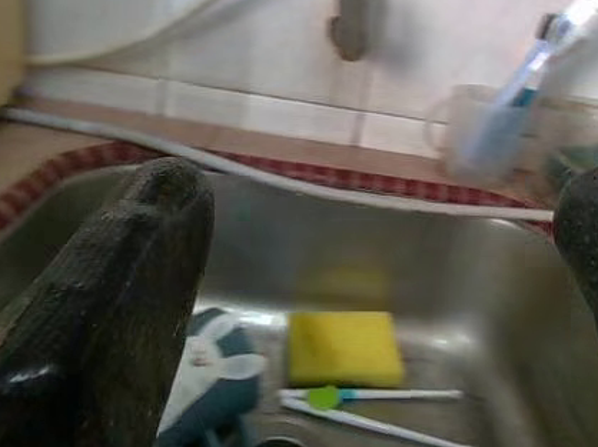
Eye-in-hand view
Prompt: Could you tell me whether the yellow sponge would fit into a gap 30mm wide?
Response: No

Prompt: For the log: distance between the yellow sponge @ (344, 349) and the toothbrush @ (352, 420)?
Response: 59mm

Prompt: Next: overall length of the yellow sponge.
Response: 90mm

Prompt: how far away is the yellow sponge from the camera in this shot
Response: 482mm

